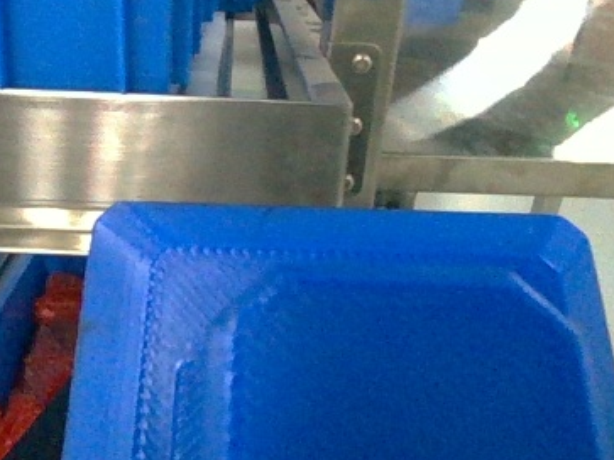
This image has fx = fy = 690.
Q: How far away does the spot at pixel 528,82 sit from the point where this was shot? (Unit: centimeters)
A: 82.1 centimeters
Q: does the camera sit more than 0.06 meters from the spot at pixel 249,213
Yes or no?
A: yes
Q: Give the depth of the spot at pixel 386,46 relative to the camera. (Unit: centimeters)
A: 48.7 centimeters
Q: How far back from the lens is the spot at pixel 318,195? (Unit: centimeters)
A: 38.7 centimeters
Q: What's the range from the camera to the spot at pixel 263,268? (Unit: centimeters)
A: 7.1 centimeters
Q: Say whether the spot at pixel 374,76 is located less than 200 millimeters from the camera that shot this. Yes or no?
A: no
